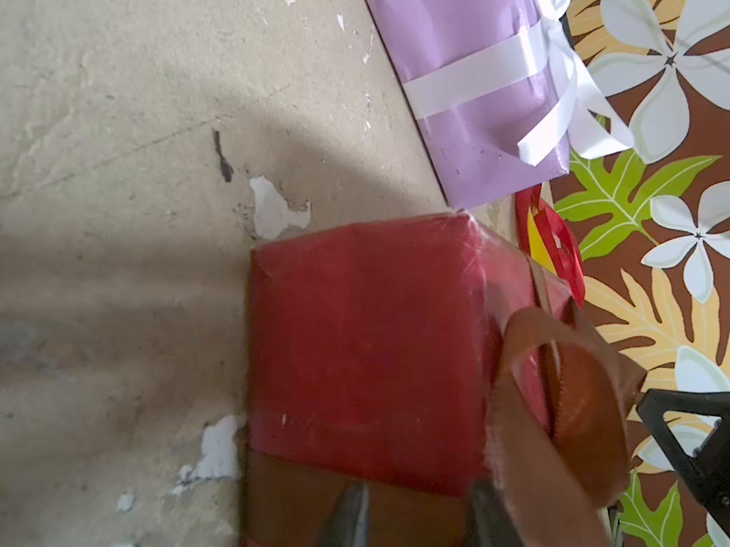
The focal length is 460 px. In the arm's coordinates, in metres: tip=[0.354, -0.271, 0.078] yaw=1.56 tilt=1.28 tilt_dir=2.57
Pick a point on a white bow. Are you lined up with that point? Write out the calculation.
White bow: at (538, 47)
Where the gripper would land if lowered vertically: (211, 504)
Gap right in the picture: about 0.090 m
Gap up in the picture: about 0.204 m
Picture right, in the arm's axes = (cos(yaw), sin(yaw)) = (cos(1.56), sin(1.56)) = (0.011, 1.000)
Picture up, in the arm's axes = (-sin(yaw), cos(yaw)) = (-1.000, 0.011)
Move = gap right * picture right + gap up * picture up = 0.090 * (0.011, 1.000) + 0.204 * (-1.000, 0.011) = (-0.203, 0.092) m
Target = tip + move = (0.354, -0.271) + (-0.203, 0.092) = (0.151, -0.179) m
Distance to move = sqrt((-0.203)^2 + 0.092^2) = 0.223 m
Lined up (within 0.02 m)? 0.223 >= 0.02, so no
